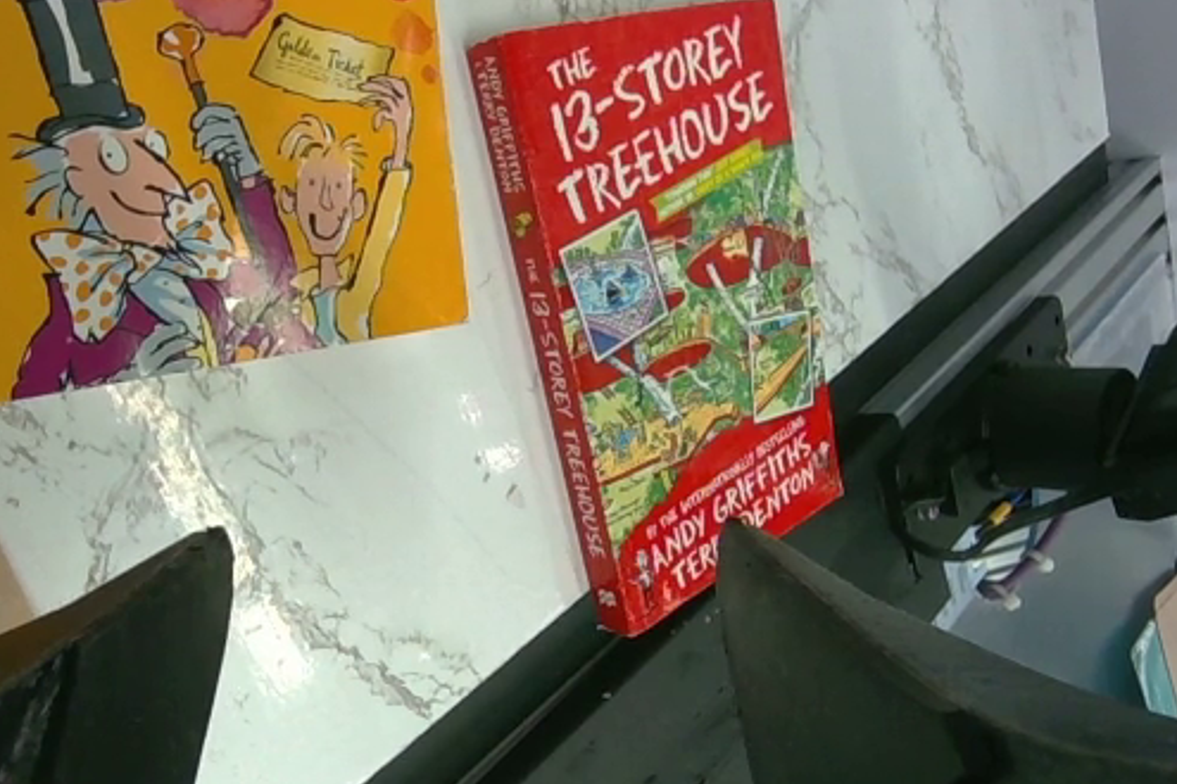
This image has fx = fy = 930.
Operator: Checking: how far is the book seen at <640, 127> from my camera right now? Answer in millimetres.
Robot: 303 millimetres
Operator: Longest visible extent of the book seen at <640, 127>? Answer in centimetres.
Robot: 19.5 centimetres
